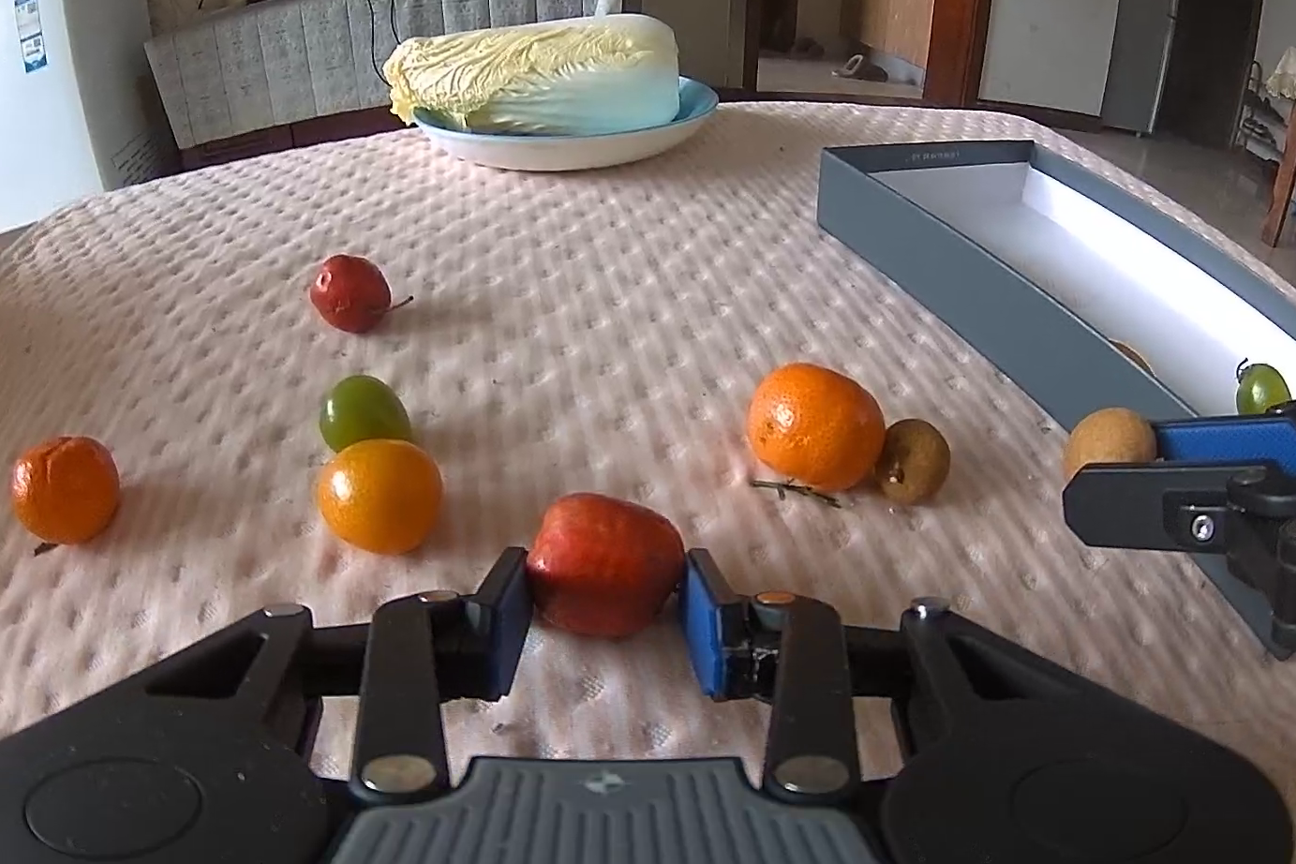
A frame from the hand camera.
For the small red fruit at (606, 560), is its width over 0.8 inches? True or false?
True.
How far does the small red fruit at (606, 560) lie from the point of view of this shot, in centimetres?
Around 14.0 centimetres.
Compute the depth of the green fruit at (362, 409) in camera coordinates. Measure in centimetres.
Around 20.1 centimetres.
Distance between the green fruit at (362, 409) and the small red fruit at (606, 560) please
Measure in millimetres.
Around 100 millimetres.
